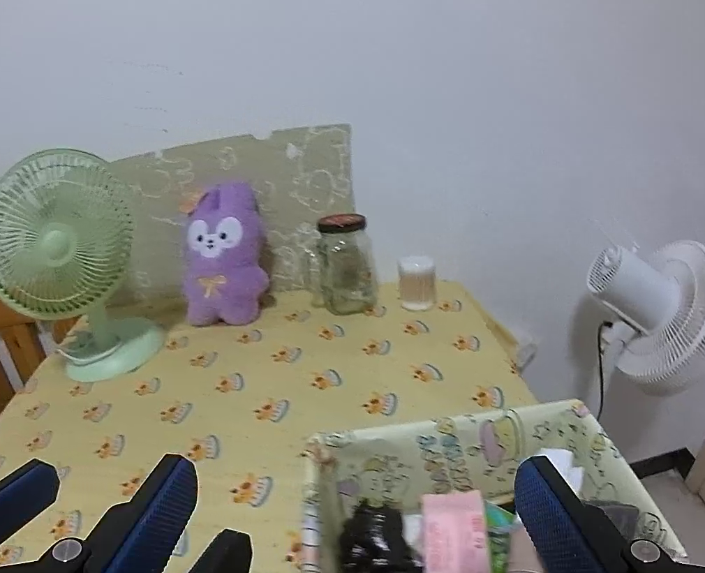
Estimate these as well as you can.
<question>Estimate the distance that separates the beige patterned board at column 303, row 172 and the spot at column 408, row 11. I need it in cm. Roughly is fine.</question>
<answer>Approximately 33 cm</answer>
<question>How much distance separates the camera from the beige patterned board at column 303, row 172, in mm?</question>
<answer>Approximately 689 mm</answer>
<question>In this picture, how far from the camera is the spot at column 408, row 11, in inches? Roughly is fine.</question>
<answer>Approximately 23 in</answer>
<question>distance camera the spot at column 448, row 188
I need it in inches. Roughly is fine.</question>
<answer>Approximately 28 in</answer>
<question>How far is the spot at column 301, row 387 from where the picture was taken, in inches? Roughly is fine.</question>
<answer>Approximately 19 in</answer>
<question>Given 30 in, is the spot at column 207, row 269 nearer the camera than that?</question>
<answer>Yes</answer>
